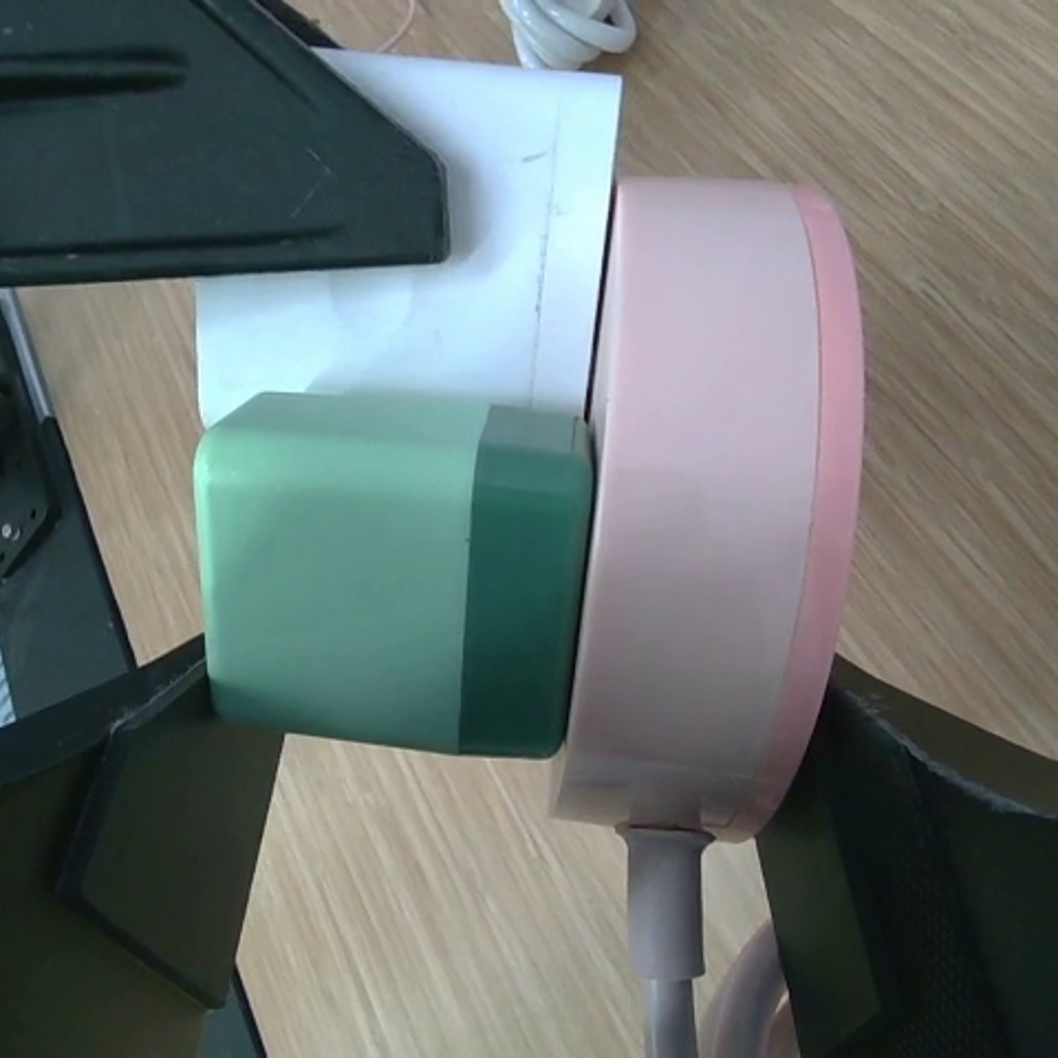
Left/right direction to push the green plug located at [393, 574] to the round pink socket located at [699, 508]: right.
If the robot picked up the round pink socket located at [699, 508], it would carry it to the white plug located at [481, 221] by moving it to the left in the frame.
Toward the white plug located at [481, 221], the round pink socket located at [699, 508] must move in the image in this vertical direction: up.
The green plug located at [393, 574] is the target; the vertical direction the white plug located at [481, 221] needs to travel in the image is down.
